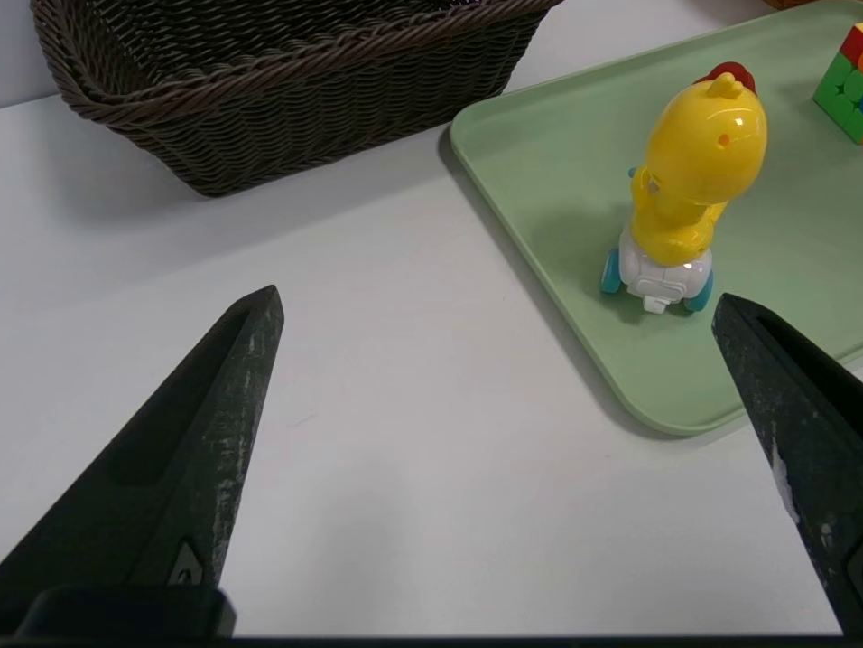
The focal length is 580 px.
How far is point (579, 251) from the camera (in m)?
0.347
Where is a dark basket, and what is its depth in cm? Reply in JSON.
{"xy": [249, 86], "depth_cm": 28.8}
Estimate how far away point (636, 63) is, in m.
0.436
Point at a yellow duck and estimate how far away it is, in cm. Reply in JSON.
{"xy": [699, 170], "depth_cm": 25.0}
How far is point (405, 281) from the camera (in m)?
0.341
